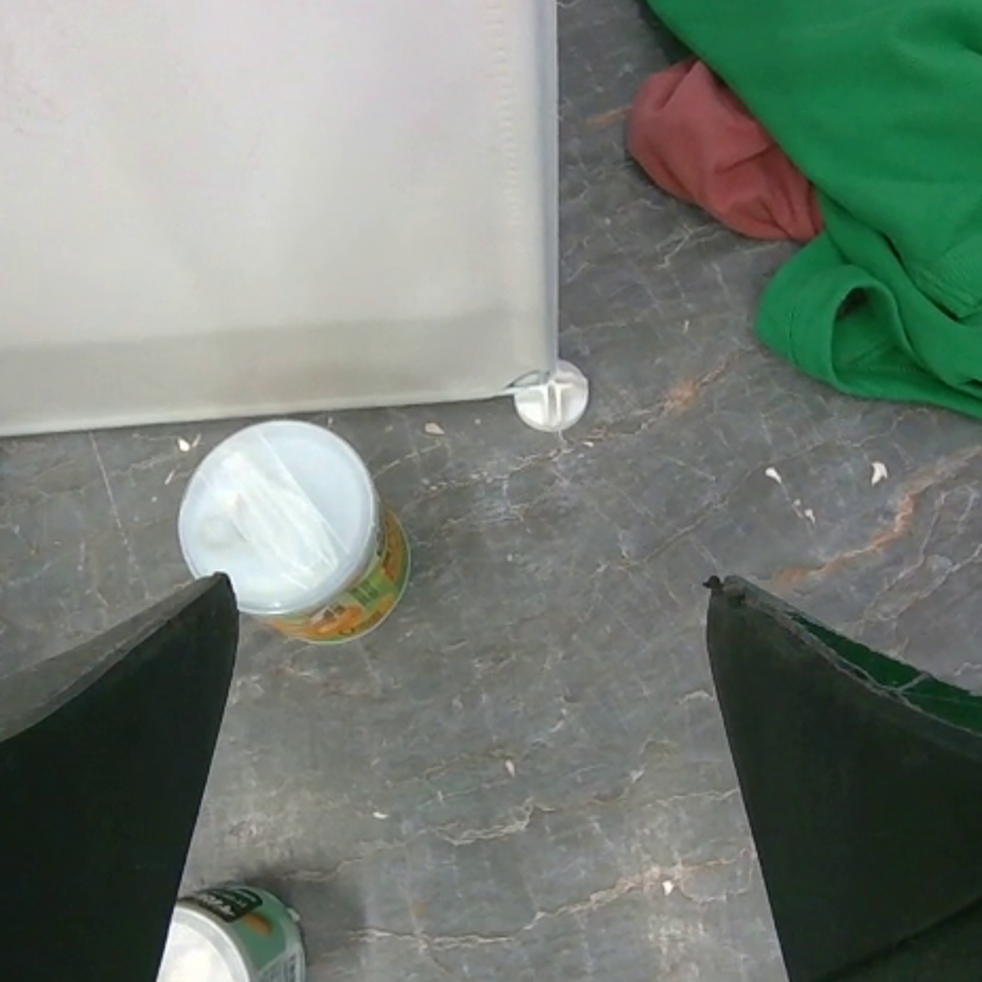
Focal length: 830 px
The red cloth at (714,149): how long, in metres? Return JSON.
Answer: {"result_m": 0.112}
Looking at this photo, is the yellow-labelled can or the red cloth at (714,149) farther from where the picture was taken? Return JSON.
Answer: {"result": "red cloth"}
If I'm looking through this camera, how far away is the green cloth at (944,235), in metres? Return JSON.
Answer: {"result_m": 0.338}
